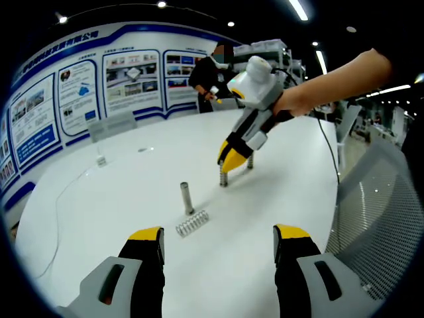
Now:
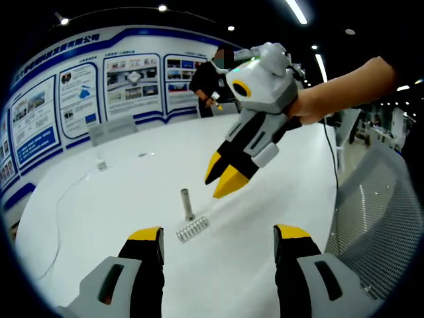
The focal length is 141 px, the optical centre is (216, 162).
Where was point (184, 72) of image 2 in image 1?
[184, 68]
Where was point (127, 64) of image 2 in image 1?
[126, 60]
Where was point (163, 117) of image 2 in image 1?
[163, 113]
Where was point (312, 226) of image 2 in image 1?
[312, 224]
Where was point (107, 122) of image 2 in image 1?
[107, 119]
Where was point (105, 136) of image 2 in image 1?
[105, 133]
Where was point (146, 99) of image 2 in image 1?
[145, 94]
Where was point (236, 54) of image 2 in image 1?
[236, 50]
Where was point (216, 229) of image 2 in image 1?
[217, 224]
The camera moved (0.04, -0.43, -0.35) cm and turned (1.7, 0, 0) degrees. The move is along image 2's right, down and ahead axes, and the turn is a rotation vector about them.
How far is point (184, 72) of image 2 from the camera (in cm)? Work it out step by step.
Same point in image 1: (184, 68)
Lens distortion: too large to triangulate
Depth by eye ≈ 210.8 cm
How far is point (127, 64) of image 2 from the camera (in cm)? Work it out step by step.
Same point in image 1: (126, 60)
Lens distortion: too large to triangulate
Depth by eye ≈ 139.9 cm
